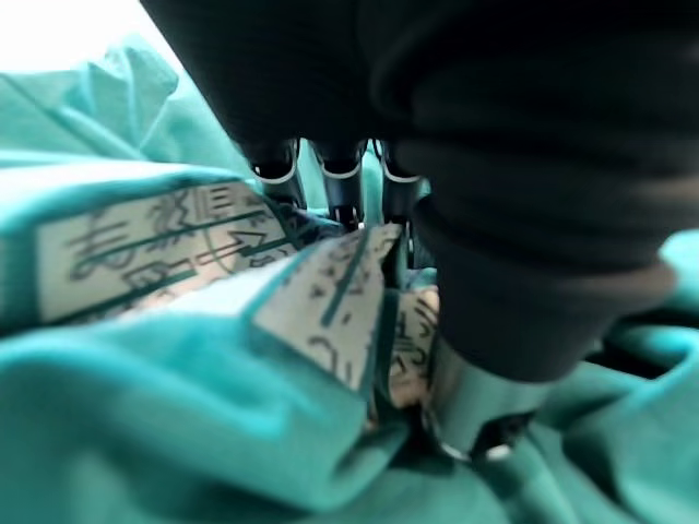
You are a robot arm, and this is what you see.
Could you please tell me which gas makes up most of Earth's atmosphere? Nitrogen
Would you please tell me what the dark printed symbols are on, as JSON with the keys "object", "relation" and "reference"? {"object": "dark printed symbols", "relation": "on", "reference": "pale sections of the crumpled material"}
How far is the spot @ (327, 295) away from the spot at (210, 371)? Approx. 29 mm
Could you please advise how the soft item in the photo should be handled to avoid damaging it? Pinch it gently and avoid pulling hard, so the hard fingertips don't snag or tear it.
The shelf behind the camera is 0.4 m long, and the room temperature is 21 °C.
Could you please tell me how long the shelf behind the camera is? 0.4 m
Checking: how far is the spot @ (327, 295) from my camera right now? Approx. 79 mm
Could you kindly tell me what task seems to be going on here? Grasping or picking up cloth
